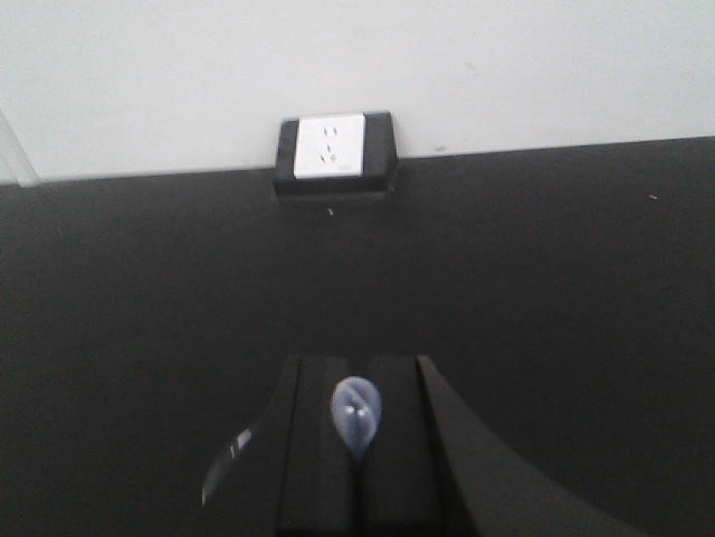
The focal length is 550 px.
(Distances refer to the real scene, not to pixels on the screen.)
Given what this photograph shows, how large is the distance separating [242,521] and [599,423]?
1.139 ft

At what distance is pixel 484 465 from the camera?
80mm

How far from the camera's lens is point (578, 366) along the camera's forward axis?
1.321 feet

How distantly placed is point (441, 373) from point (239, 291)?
0.726 ft

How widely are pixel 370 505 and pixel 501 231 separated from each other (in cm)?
49.7

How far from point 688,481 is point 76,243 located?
64.7cm

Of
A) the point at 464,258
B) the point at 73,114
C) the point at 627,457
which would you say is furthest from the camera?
the point at 73,114

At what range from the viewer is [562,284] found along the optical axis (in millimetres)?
476

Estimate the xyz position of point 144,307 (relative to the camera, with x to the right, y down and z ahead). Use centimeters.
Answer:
(-20.8, 5.4, 54.0)

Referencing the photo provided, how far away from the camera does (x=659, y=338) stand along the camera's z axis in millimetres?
412

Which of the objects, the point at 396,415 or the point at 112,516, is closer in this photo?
the point at 396,415

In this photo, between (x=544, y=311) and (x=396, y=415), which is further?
(x=544, y=311)

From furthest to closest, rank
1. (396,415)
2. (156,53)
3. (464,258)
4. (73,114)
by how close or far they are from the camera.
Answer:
1. (73,114)
2. (156,53)
3. (464,258)
4. (396,415)

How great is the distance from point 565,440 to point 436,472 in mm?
307

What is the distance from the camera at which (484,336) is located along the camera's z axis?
0.440 metres

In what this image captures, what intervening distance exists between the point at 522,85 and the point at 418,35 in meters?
0.133

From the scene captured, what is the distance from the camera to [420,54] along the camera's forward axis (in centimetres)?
63.8

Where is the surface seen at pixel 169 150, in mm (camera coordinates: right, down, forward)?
(-264, -141, 773)

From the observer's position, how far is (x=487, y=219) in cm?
57.5

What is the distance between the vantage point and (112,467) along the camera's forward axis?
38.9 centimetres

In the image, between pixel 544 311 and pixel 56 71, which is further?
pixel 56 71

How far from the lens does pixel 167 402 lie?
432 mm

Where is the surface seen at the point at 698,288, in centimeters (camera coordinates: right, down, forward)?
(27.5, 3.0, 44.9)
